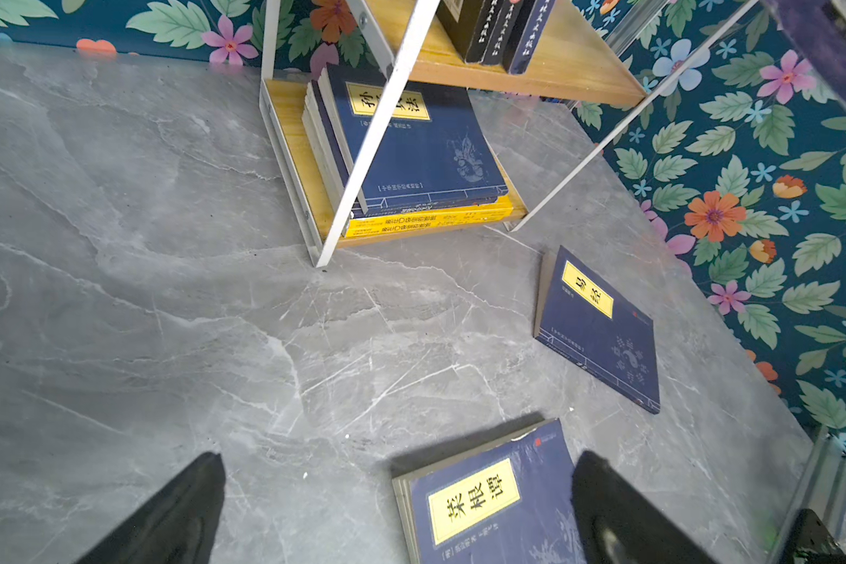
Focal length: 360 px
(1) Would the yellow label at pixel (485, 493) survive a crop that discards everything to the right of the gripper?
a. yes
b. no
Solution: b. no
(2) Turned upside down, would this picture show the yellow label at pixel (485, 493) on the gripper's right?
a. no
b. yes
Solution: a. no
